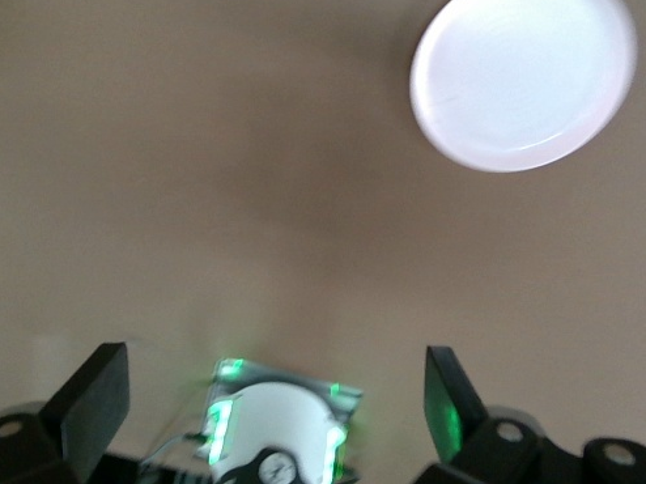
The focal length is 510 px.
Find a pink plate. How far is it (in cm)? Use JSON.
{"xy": [523, 66], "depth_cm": 45.5}
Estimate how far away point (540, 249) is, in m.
0.542
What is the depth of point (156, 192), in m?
0.547
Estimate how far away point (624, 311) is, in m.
0.571
